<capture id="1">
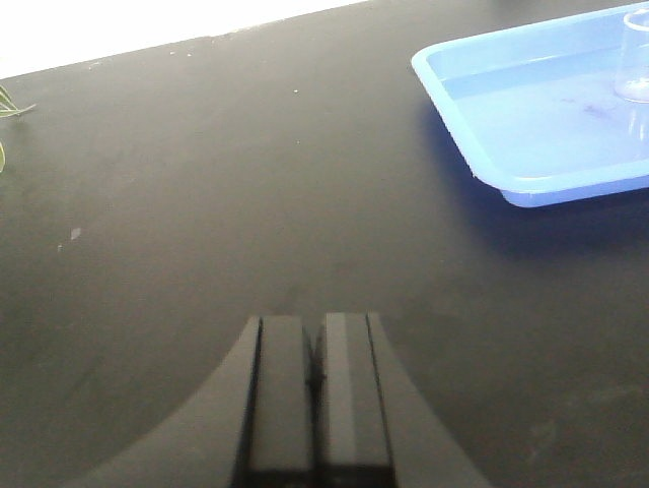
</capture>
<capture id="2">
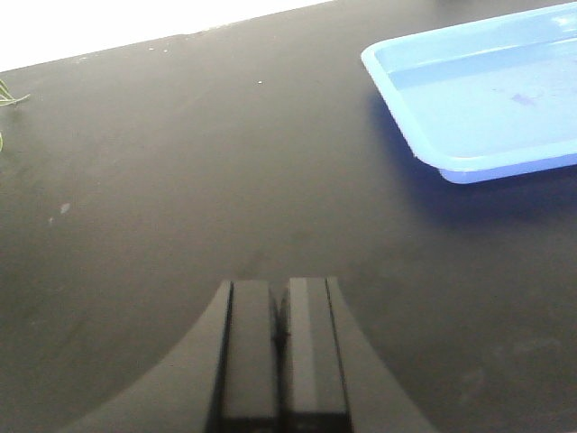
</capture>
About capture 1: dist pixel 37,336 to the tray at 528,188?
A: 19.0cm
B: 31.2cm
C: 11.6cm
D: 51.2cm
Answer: B
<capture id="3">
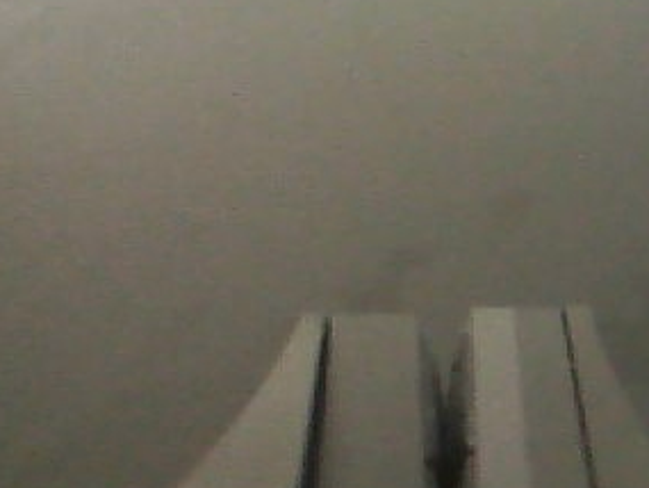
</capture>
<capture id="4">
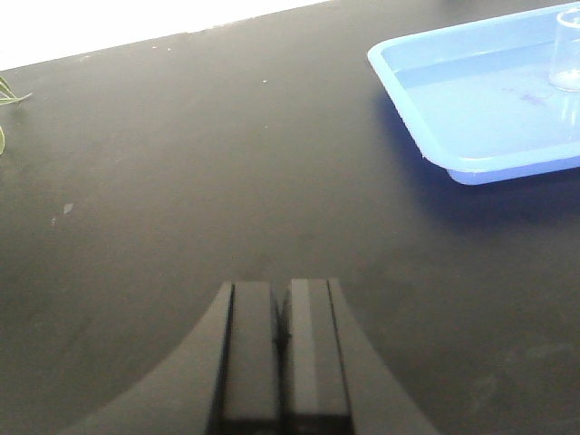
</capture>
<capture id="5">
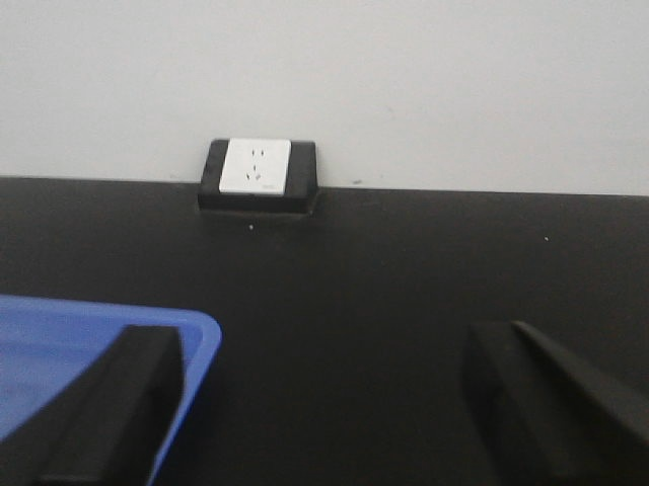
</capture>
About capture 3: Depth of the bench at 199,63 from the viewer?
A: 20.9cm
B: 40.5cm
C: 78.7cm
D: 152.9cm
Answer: B
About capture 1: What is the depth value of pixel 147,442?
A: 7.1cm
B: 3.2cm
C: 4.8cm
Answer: A
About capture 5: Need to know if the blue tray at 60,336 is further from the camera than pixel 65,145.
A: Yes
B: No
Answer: B
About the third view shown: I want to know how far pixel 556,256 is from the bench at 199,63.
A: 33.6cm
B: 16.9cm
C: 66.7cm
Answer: B
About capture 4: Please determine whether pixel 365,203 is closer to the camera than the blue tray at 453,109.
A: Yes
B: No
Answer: A
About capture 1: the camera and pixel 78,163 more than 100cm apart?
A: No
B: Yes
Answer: A
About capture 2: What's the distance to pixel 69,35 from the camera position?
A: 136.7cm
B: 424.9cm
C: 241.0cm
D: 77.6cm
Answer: D
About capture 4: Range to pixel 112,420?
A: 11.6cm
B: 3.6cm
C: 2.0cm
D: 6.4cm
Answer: D
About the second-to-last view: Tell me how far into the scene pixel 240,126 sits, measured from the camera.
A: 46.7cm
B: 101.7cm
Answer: A
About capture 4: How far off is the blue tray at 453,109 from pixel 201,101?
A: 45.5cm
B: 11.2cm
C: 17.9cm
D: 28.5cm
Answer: D
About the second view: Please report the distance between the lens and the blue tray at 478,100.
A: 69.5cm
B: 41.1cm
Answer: B
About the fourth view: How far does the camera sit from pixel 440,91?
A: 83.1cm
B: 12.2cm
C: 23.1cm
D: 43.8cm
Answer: D
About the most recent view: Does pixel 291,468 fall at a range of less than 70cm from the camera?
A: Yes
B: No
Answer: A
